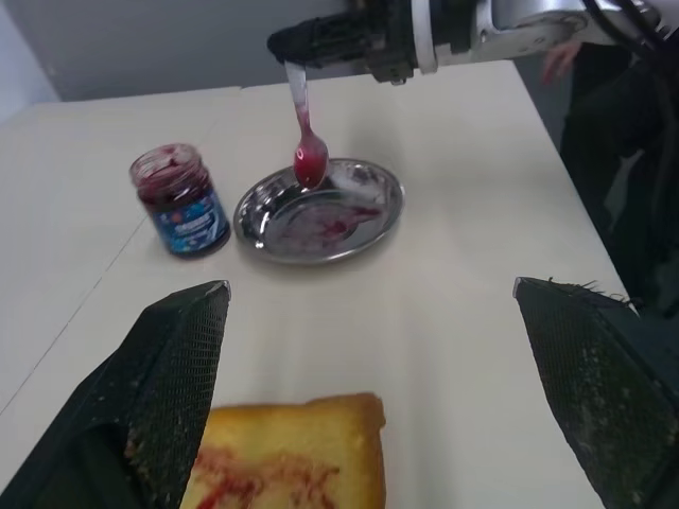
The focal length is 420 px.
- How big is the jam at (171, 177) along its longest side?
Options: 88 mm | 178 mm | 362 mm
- 88 mm
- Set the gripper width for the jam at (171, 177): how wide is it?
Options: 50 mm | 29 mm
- 50 mm
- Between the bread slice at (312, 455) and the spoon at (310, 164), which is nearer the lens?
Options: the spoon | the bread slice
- the bread slice
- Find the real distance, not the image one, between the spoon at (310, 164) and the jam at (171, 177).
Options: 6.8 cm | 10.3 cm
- 10.3 cm
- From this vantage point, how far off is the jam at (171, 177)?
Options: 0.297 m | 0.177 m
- 0.297 m
